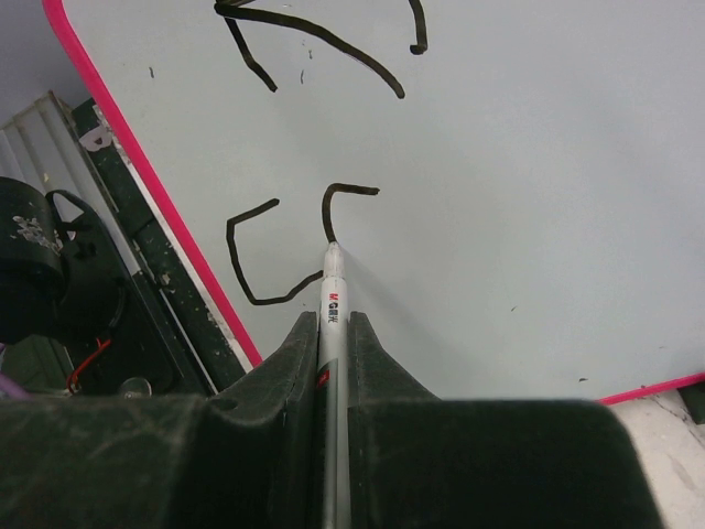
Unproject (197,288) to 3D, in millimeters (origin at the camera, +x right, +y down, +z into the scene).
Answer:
(-127, 17, 349)

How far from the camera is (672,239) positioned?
195mm

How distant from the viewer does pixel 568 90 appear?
6.27 inches

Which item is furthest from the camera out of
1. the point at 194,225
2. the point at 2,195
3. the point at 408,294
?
the point at 2,195

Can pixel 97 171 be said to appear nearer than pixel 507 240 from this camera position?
No

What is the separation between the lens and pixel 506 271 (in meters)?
0.20

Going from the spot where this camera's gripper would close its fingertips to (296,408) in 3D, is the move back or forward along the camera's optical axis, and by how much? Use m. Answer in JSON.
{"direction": "back", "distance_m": 0.069}

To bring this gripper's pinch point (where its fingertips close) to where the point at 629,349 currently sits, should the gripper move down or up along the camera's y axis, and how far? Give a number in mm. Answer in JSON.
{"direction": "down", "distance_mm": 24}

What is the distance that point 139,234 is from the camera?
400 millimetres

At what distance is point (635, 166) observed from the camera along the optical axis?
176 mm

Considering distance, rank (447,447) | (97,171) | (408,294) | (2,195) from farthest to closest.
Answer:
(97,171)
(2,195)
(408,294)
(447,447)

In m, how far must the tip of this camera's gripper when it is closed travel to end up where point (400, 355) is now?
0.08

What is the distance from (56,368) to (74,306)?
0.283 feet

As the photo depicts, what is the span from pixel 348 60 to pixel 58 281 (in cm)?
24.3

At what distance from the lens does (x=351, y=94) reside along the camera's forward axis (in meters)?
0.15

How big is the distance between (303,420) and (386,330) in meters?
0.12

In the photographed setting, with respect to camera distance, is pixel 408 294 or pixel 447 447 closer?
pixel 447 447

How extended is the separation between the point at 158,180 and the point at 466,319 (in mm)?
148

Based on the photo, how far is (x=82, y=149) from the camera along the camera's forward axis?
456mm

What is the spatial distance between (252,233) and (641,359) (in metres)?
0.21

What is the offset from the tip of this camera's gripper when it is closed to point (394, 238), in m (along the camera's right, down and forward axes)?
(0.023, -0.032, 0.036)

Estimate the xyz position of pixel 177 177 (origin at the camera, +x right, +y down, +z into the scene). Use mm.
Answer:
(-68, -34, 165)

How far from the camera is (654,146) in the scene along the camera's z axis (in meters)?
0.17

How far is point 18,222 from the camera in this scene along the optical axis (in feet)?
0.85

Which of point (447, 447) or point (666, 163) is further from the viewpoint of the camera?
point (666, 163)

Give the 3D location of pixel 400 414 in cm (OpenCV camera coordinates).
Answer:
(0.4, 1.2, 3.6)
